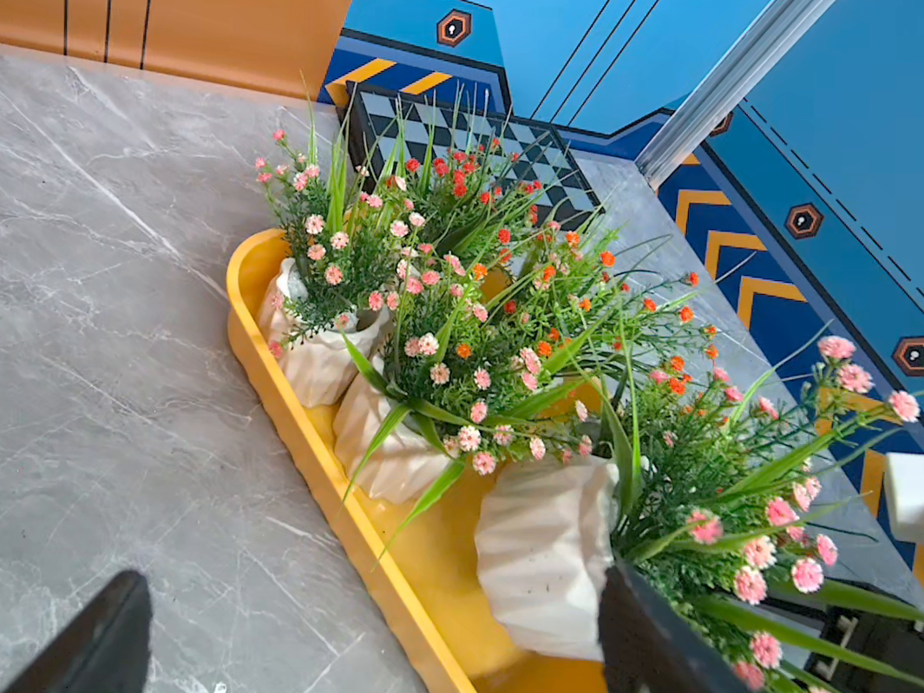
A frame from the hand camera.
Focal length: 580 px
what's the side-to-side gap from the fingers to the end pot at (540,548)
a. 8.6 centimetres left
b. 8.6 centimetres right
Answer: b
From where this photo was taken, how far away is the end pot at (540,548)?
a. 16.1 centimetres
b. 31.0 centimetres
Answer: b
